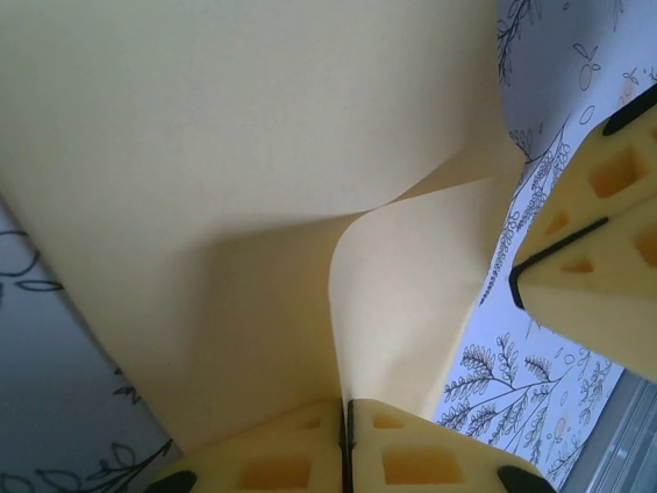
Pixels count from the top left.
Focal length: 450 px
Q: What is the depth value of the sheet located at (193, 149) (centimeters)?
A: Roughly 6.4 centimeters
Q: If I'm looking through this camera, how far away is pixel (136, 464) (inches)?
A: Roughly 2.6 inches
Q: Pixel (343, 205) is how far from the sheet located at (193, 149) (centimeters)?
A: Roughly 3.0 centimeters
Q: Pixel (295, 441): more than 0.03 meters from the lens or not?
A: Yep
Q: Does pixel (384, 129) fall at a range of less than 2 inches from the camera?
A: Nope
